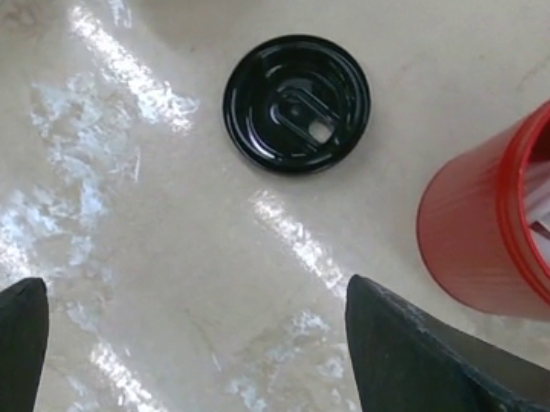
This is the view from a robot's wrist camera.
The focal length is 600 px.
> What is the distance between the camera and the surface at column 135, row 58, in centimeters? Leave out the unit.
40.0
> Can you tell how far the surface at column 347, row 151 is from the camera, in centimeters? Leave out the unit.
36.7
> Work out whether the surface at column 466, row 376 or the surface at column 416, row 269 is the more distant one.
surface at column 416, row 269
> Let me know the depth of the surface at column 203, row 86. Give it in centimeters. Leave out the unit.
39.8
